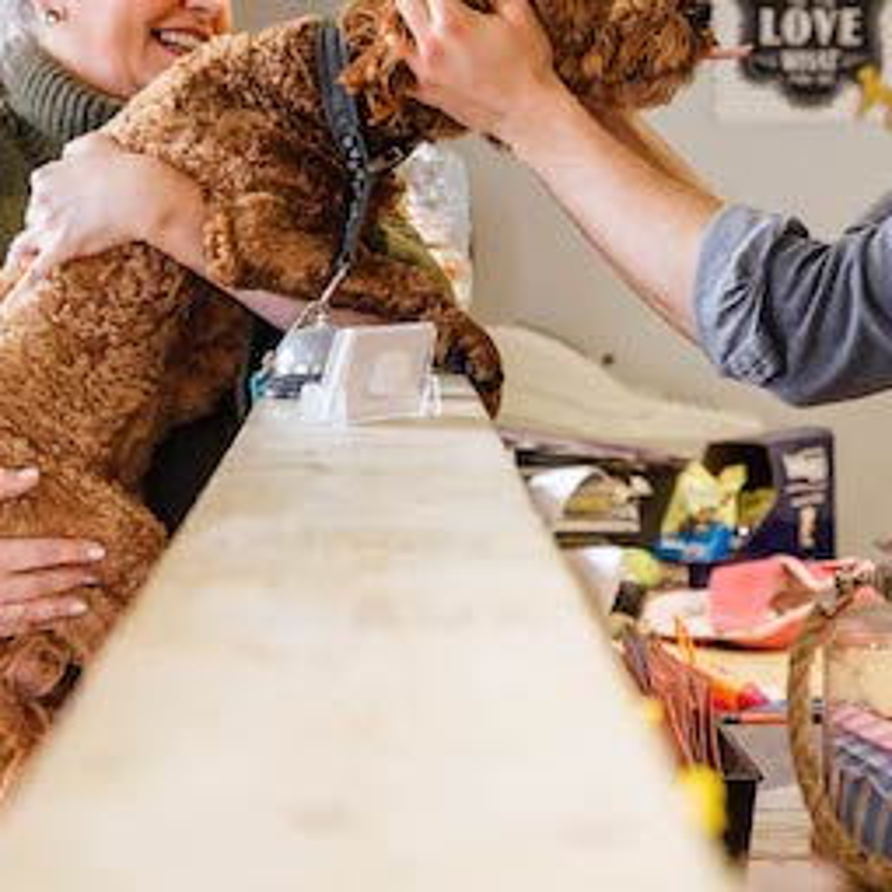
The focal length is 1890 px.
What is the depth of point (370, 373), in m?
1.171
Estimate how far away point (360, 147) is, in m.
1.470
